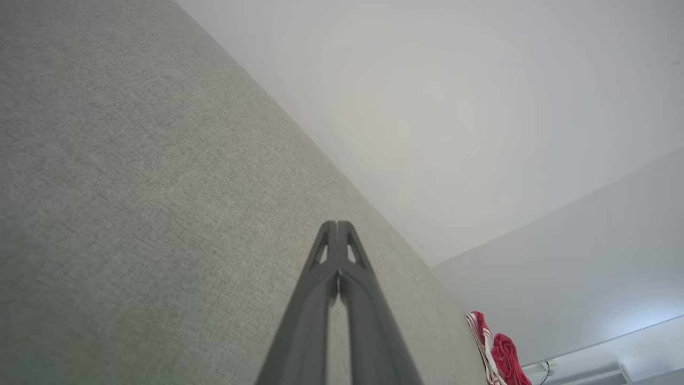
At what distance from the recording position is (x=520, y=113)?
559 mm

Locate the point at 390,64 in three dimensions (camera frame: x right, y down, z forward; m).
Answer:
(0.101, -0.250, 0.544)

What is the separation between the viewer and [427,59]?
0.528 meters

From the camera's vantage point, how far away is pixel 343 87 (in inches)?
22.78

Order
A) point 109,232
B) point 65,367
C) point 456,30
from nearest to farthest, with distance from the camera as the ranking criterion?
point 65,367
point 109,232
point 456,30

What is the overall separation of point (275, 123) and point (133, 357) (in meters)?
0.288

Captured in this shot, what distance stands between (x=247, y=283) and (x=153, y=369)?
72mm

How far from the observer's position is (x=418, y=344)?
302mm

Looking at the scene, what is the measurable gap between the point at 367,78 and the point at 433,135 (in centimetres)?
20.1

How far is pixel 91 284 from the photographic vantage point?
12.8 cm

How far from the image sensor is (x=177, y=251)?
0.548ft

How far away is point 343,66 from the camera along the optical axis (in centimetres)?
55.7

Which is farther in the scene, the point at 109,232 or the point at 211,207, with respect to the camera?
the point at 211,207

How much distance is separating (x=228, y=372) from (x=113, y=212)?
117 millimetres

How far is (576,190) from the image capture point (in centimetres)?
63.8

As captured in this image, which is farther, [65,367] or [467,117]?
[467,117]

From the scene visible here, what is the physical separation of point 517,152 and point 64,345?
74.5 centimetres

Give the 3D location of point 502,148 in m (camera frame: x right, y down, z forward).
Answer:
(0.374, -0.085, 0.608)

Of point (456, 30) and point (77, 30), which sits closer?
point (77, 30)

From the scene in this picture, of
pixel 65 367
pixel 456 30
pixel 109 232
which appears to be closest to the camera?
pixel 65 367

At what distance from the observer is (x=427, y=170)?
2.179 feet

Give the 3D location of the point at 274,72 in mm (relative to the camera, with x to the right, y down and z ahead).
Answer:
(-149, -246, 577)

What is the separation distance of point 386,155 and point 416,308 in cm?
39.1
